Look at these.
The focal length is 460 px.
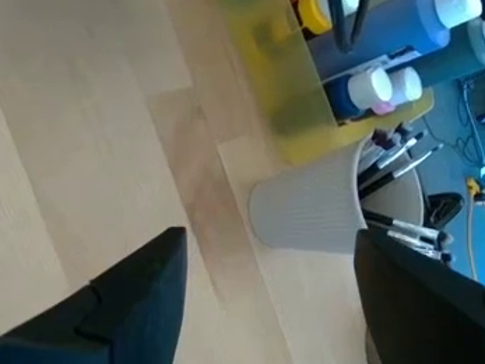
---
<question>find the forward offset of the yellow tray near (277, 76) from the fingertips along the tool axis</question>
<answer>0.274m</answer>
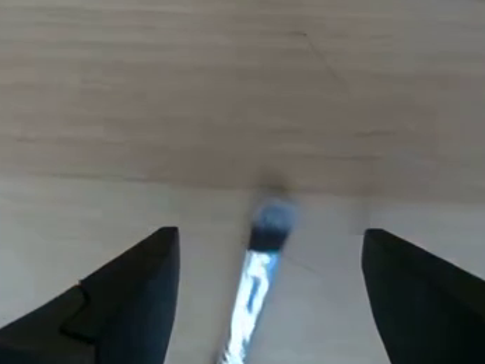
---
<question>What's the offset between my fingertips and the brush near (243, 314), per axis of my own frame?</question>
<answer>0.008m to the left / 0.025m down / 0.008m forward</answer>
